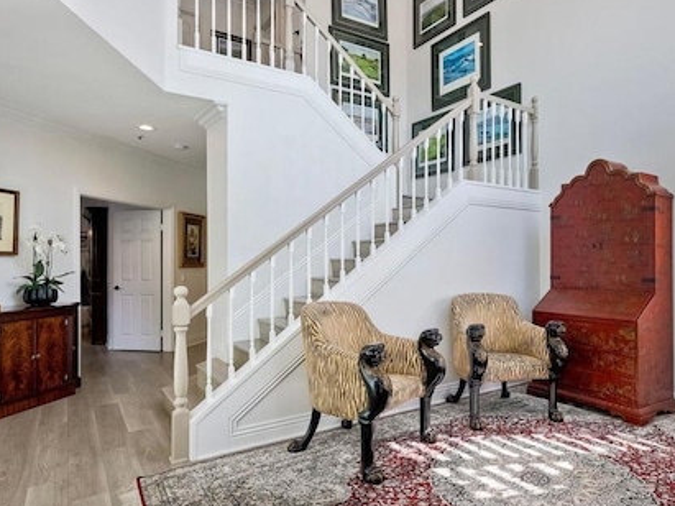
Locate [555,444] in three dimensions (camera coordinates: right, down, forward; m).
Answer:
(1.42, 1.24, 2.78)

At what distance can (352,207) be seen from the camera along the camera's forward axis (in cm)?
472

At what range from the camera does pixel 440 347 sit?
12.8 ft

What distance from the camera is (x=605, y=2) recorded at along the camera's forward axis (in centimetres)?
387

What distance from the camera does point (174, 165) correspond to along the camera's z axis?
697cm

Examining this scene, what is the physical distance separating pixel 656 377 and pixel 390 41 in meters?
5.32

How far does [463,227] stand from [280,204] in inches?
67.2

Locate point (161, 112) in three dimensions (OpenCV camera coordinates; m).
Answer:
(-1.57, -1.28, 4.55)

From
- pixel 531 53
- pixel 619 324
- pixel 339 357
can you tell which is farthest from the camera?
pixel 531 53

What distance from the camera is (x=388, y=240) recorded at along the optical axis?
144 inches

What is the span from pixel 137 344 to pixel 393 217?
4412 mm

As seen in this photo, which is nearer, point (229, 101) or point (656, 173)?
point (656, 173)

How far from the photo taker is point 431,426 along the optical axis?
325 cm

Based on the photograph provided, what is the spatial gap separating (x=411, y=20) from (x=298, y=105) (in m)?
2.97

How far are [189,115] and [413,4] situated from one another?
369 cm

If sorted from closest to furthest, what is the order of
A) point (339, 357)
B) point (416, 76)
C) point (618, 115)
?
point (339, 357), point (618, 115), point (416, 76)

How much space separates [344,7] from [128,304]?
512cm

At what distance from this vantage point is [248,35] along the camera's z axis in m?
7.29

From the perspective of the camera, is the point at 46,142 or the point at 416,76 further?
the point at 416,76

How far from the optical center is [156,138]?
5.59 metres

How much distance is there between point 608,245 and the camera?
11.5ft

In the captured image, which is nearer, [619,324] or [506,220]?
[619,324]

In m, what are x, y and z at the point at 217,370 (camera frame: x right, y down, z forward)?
(-0.88, 0.90, 3.65)
